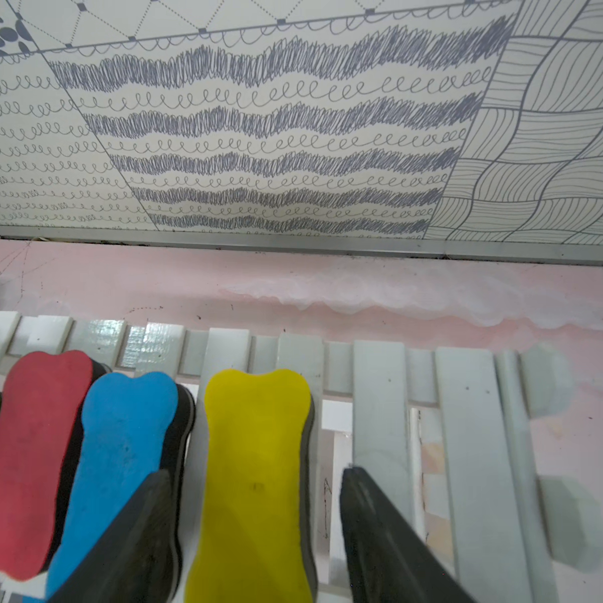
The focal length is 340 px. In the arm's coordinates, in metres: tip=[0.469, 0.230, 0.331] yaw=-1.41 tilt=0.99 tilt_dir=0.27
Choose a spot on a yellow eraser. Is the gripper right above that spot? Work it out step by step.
Yellow eraser: at (255, 417)
Going straight down, the gripper lands at: (258, 488)
Error right in the image ≈ -0.001 m
Error up in the image ≈ 0.019 m
Image right, in the arm's axes = (cos(yaw), sin(yaw)) = (cos(-1.41), sin(-1.41)) = (0.160, -0.987)
Image up, in the arm's axes = (-sin(yaw), cos(yaw)) = (0.987, 0.160)
Move = error right * image right + error up * image up = -0.001 * (0.160, -0.987) + 0.019 * (0.987, 0.160) = (0.019, 0.004) m
Goal = tip + move = (0.469, 0.230) + (0.019, 0.004) = (0.488, 0.234) m
Distance to move = sqrt(0.019^2 + 0.004^2) = 0.019 m
Lined up (within 0.02 m)? 0.019 < 0.02, so yes
